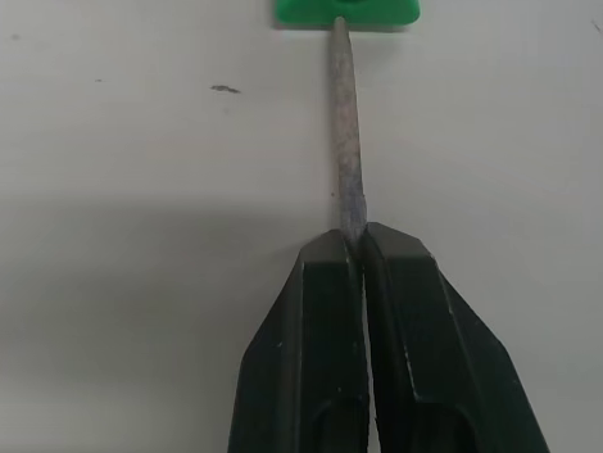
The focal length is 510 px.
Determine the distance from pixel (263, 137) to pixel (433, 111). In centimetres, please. Straight line: 4 centimetres.
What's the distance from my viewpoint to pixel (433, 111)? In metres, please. That's 0.11 metres.
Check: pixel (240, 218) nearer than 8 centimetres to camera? No
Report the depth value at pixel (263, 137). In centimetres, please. That's 11 centimetres.
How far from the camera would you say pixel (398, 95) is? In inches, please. Around 4 inches.
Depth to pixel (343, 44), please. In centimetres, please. Estimated at 11 centimetres.
